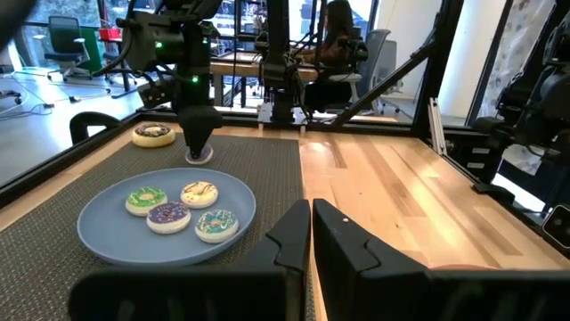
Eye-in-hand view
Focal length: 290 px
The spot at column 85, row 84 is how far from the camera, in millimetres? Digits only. 4437
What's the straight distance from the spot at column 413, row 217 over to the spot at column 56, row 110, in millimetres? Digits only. 4461
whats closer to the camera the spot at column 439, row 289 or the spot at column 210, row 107 spot at column 439, row 289
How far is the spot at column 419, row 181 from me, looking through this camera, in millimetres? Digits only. 563
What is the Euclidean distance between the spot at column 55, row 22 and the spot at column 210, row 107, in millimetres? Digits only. 4978
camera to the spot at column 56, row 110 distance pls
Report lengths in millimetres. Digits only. 3575
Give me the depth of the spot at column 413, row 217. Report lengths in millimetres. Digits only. 442
